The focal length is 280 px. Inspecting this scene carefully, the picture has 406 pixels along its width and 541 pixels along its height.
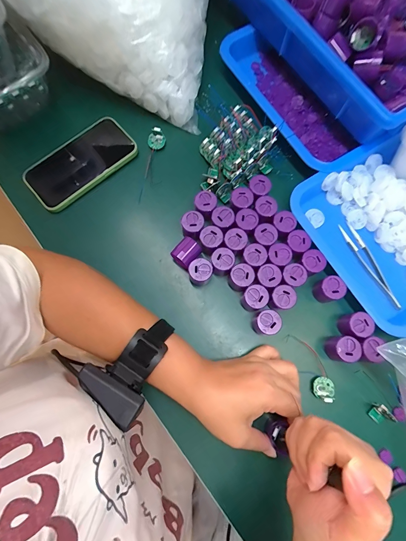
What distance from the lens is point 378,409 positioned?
0.312m

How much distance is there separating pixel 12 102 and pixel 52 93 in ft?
0.204

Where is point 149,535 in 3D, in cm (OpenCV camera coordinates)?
(-4.1, 20.5, 21.4)

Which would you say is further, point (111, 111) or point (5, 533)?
point (111, 111)

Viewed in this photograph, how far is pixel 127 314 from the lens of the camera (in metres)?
0.294

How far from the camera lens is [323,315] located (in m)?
0.351

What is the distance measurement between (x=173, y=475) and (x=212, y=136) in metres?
0.441

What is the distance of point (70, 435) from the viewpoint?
0.672 feet

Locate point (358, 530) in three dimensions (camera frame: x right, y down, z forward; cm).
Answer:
(9.2, 15.4, 16.4)

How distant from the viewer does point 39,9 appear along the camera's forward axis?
1.069 feet

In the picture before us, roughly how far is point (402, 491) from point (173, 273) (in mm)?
351

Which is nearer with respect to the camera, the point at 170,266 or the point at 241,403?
the point at 241,403

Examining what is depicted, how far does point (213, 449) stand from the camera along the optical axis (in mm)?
318

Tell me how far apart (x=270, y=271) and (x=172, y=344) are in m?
0.143

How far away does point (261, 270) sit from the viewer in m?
0.330

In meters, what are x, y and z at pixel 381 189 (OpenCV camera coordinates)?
(0.229, -0.104, 0.355)

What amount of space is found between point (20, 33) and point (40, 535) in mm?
543

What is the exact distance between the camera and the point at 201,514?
419 mm

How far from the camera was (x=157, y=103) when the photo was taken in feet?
1.263

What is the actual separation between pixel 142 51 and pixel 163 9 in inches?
1.98

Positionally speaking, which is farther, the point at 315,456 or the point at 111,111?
the point at 111,111

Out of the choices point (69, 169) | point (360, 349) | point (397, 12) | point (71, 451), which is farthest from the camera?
point (69, 169)

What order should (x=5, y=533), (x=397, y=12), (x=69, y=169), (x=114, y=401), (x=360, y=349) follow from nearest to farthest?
(x=5, y=533), (x=114, y=401), (x=360, y=349), (x=397, y=12), (x=69, y=169)
